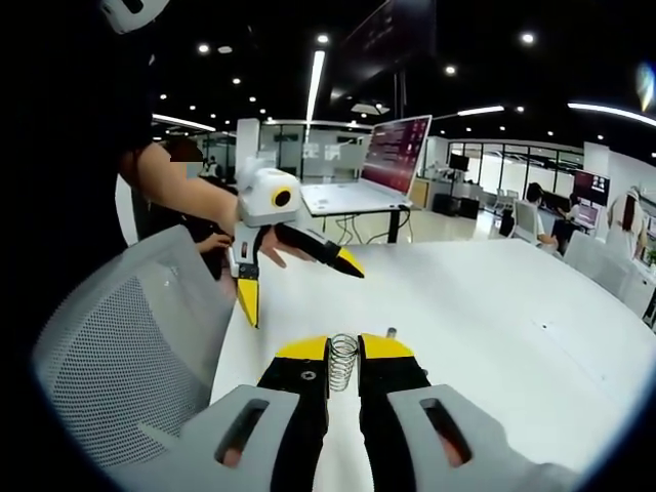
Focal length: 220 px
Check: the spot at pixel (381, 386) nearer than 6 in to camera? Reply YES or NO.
YES
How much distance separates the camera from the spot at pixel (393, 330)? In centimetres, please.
24.6 cm
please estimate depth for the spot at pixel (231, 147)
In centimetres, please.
492.6 cm
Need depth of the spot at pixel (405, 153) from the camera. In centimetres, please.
54.2 cm
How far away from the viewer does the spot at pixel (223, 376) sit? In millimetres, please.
212 mm
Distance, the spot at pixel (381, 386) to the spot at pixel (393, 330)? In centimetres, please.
20.0 cm
